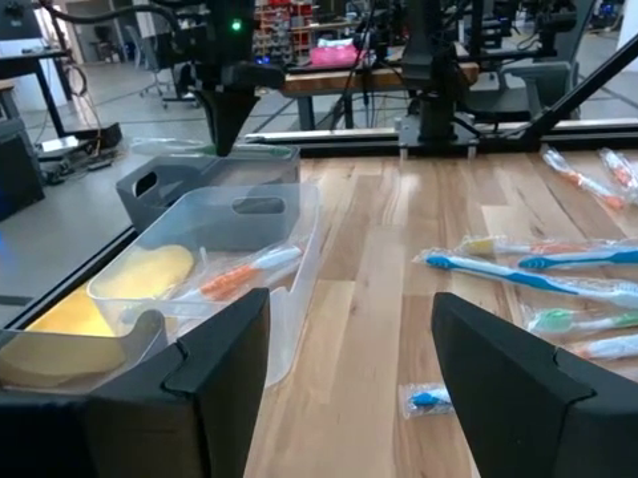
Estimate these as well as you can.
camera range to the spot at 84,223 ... 283 cm
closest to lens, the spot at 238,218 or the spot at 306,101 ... the spot at 238,218
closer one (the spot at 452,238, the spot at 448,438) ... the spot at 448,438
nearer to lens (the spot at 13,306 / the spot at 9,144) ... the spot at 13,306
